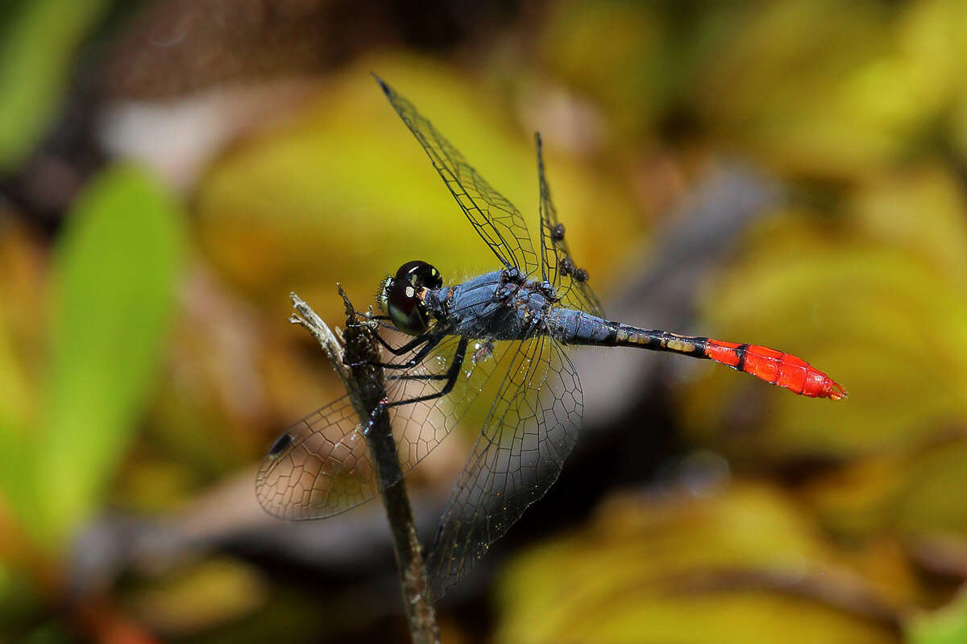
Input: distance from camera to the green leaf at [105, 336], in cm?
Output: 9.8 cm
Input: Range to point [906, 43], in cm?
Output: 12.2 cm
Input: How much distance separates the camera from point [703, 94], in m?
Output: 0.126 m
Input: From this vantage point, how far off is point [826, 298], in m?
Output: 0.104 m
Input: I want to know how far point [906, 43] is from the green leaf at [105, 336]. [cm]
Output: 7.6 cm
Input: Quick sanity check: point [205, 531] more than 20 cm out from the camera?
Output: No
